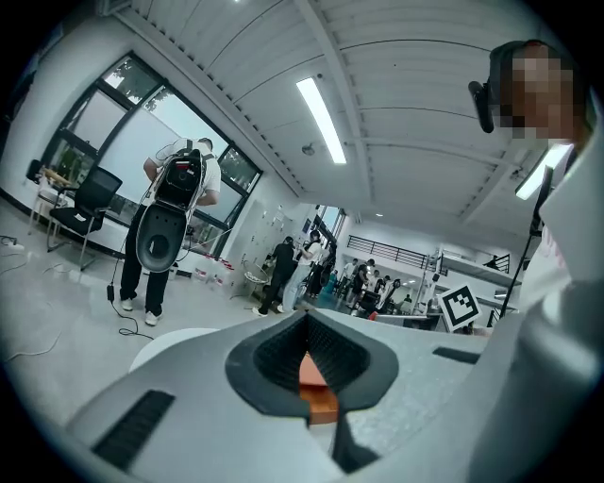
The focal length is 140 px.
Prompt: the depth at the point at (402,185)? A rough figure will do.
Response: 223 centimetres

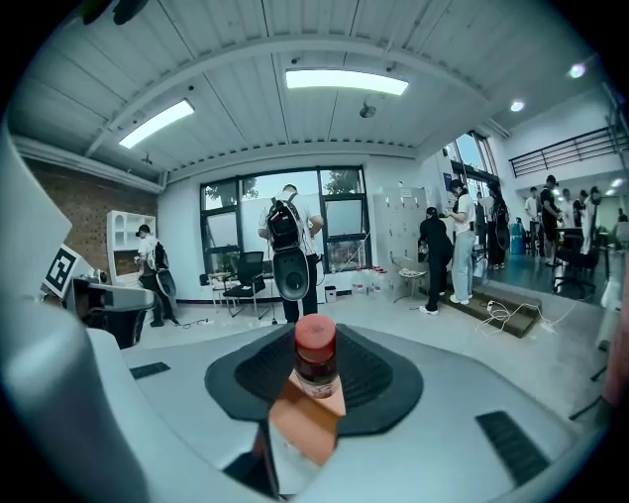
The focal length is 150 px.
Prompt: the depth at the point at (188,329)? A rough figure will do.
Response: 171 centimetres

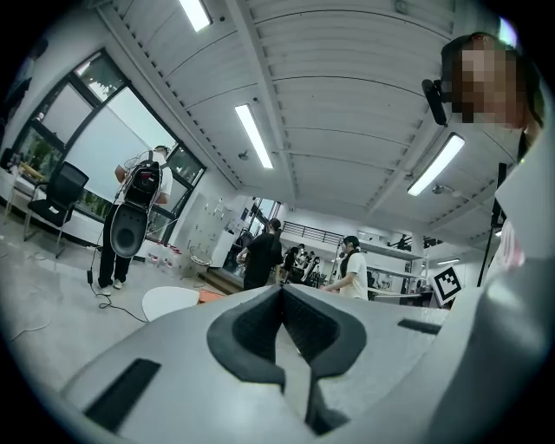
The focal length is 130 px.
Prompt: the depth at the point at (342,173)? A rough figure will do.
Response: 239 centimetres

